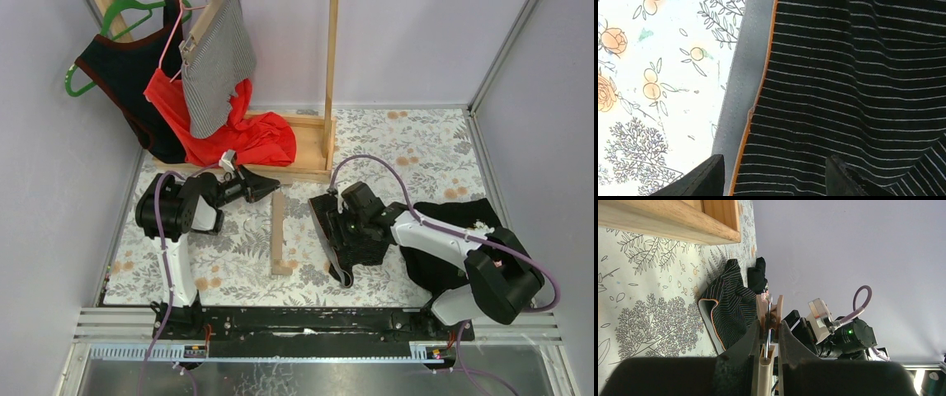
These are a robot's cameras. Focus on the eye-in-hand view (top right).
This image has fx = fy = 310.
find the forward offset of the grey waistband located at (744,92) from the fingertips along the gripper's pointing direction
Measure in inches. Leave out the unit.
1.8
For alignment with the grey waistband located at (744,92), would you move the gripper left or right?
left
